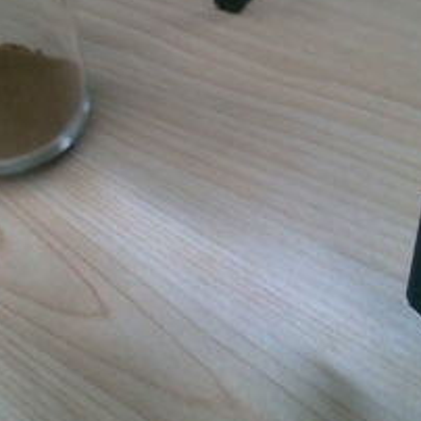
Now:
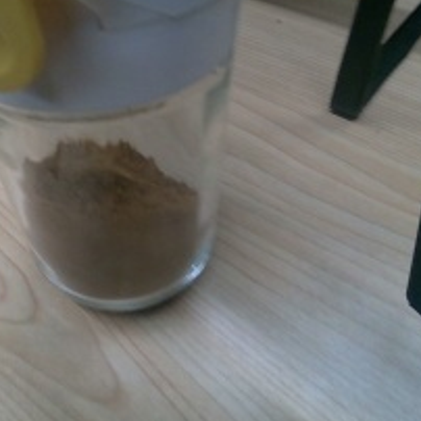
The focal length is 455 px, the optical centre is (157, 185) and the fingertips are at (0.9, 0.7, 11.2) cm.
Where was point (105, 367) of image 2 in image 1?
out of view
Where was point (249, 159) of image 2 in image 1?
[132, 50]
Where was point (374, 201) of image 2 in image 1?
[250, 77]
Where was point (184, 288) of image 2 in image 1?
[62, 152]
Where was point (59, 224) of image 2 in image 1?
out of view
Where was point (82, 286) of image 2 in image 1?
out of view
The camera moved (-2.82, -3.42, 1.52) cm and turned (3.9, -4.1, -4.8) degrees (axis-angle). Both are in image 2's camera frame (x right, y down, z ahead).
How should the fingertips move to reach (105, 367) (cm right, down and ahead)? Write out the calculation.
Same point in image 1: out of view, so can't triangulate
Depth ~ 12.8 cm
Right of the camera = (x - centre x) * depth / focal length = (105 - 157) * 12.8 / 455 = -1.5 cm
Down from the camera = (y - centre y) * depth / focal length = (367 - 185) * 12.8 / 455 = 5.1 cm
From the fingertips = (right, down, depth) - fingertips = (-1.5, 5.1, 12.8) - (0.9, 0.7, 11.2) = (-2.4, 4.4, 1.6) cm
Between the fingers? no
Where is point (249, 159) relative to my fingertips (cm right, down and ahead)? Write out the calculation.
Same point in image 1: (132, 50)
Lens distortion: small
Without the rotation = (132, 50) rotated by (-3.9, 4.1, 4.8) degrees = (175, 83)
Disparity in y = 83 - 159 = -76 px
Pixels from centre = 83 - 185 = -102 px
Depth = (focal length * move down - pixels from centre * move ahead) / disparity = (455 * (-3.42) - (-102) * 1.52) / (-76) = (-1556.1 - (-155.04)) / (-76) = -1401.06 / (-76) = 18.4 cm
Right of the camera = (x - centre x) * depth / focal length = (249 - 157) * 18.4 / 455 = 3.7 cm
Down from the camera = (y - centre y) * depth / focal length = (159 - 185) * 18.4 / 455 = -1.1 cm
From the fingertips = (right, down, depth) - fingertips = (3.7, -1.1, 18.4) - (0.9, 0.7, 11.2) = (2.8, -1.8, 7.2) cm
Between the fingers? no
